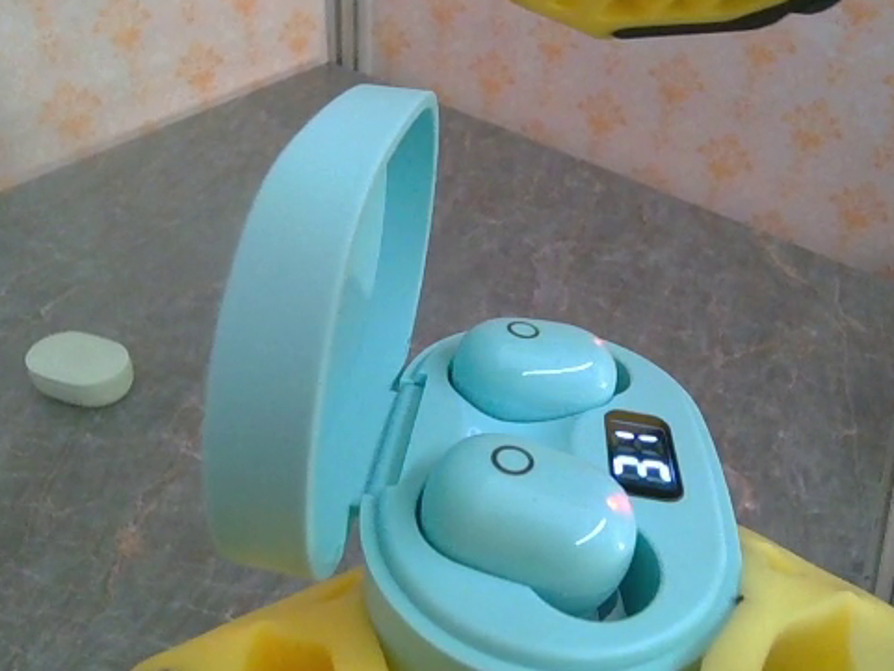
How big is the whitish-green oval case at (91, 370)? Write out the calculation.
Real size ≈ 6.1 cm
Opposite edges: (27, 355), (132, 381)
Apparent size = √((132 − 27)² + (381 − 355)²) = 108 px
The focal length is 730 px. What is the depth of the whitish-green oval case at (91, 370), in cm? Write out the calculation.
Distance = focal length × real size / apparent size = 730 × 6.1 / 108 = 41.2 cm
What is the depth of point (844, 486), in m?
0.49
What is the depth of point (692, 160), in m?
0.78
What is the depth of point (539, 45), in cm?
79.2
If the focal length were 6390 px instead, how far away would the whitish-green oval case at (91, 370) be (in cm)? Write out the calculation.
Distance = focal length × real size / apparent size = 6390 × 6.1 / 108 = 360.9 cm
